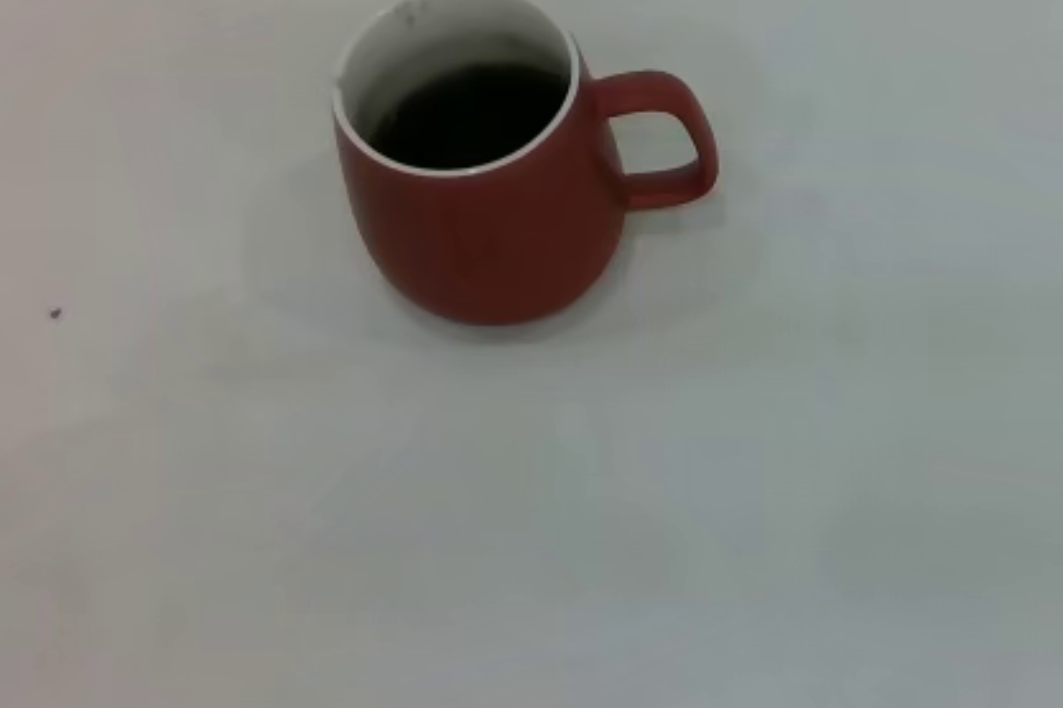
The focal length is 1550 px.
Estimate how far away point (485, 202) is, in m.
0.500
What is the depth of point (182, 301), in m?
0.581
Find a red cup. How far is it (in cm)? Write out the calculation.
Position in the image: (500, 243)
Endpoints: (396, 8), (604, 266)
Span in the image = √((604 − 396)² + (266 − 8)²) = 331 px
Physical span ≈ 11.3 cm
Depth = focal length × physical span ÷ span in the image = 1550 × 11.3 ÷ 331 = 52.9 cm
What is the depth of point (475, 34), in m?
0.539
